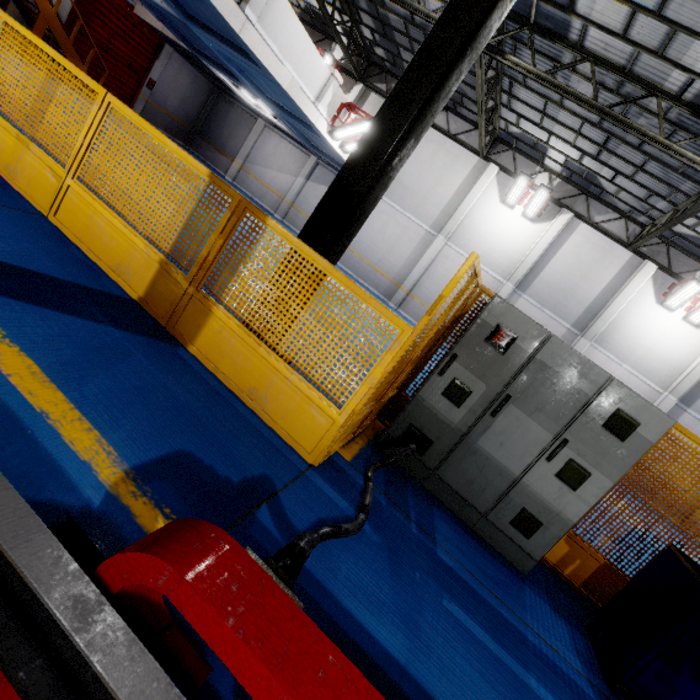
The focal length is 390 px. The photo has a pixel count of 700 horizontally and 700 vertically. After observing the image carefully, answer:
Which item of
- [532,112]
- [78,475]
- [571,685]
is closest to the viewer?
[78,475]

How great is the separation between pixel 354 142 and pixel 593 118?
785 centimetres

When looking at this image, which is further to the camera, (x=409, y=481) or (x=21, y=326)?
(x=409, y=481)

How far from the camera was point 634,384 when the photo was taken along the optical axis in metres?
16.4

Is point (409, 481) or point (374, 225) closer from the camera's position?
point (409, 481)

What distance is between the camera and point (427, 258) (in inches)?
742

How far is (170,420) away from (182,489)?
2.05ft

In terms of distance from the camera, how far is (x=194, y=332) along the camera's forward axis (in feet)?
12.7

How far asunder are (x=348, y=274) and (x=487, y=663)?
705 inches

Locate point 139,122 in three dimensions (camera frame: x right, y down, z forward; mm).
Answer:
(-2081, -2263, 3949)

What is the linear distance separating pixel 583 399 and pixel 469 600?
2.19 m

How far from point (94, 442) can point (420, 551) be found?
2.62m

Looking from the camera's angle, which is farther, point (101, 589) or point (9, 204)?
point (9, 204)

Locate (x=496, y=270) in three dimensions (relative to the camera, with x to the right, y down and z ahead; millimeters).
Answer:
(6855, -3741, 18049)

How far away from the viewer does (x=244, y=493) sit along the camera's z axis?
8.92ft

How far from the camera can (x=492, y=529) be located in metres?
4.28

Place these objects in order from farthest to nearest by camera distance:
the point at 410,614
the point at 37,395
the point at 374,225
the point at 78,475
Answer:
the point at 374,225, the point at 410,614, the point at 37,395, the point at 78,475

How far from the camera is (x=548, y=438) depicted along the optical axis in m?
4.02

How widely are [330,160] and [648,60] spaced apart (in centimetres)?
1239

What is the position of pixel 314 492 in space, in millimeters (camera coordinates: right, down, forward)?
(-280, 1142, 3192)

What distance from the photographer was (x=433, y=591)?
10.0ft

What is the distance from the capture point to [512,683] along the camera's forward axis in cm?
274

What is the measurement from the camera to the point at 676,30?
791 cm
